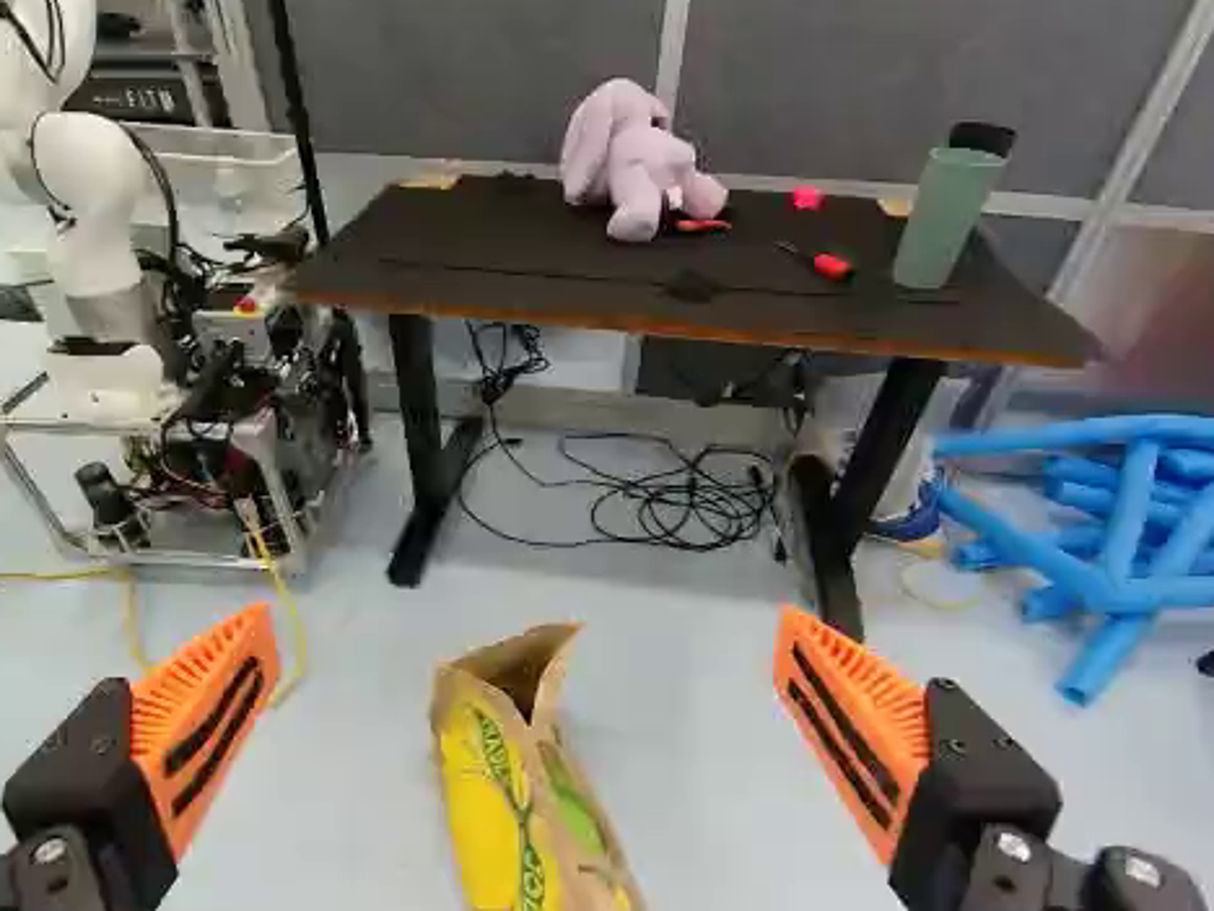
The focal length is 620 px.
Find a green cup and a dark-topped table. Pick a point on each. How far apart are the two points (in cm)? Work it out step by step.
Green cup: at (945, 214), depth ≈ 81.4 cm
Dark-topped table: at (426, 263), depth ≈ 94.7 cm
Difference in the image plane ≈ 70.8 cm
Depth difference = 94.7 − 81.4 = 13.3 cm
Distance = √(difference in the image plane² + depth difference²) = √(70.8² + 13.3²) = 72.0 cm
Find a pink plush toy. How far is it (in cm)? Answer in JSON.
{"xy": [639, 159], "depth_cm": 99.4}
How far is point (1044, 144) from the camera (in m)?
1.151
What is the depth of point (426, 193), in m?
1.200
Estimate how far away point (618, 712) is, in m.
1.082
